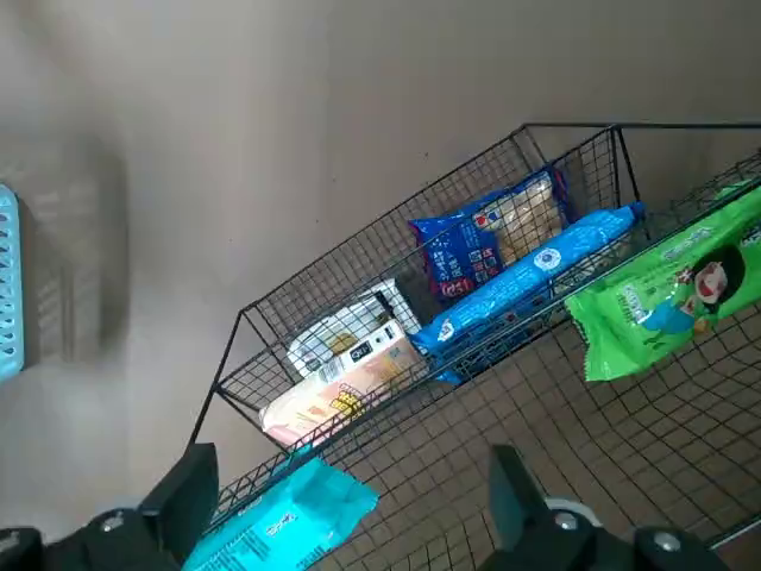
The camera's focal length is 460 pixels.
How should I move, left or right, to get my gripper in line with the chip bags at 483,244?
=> Right.
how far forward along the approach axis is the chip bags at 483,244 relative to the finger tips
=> 0.398m.
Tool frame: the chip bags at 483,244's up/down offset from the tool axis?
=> 0.060m up.
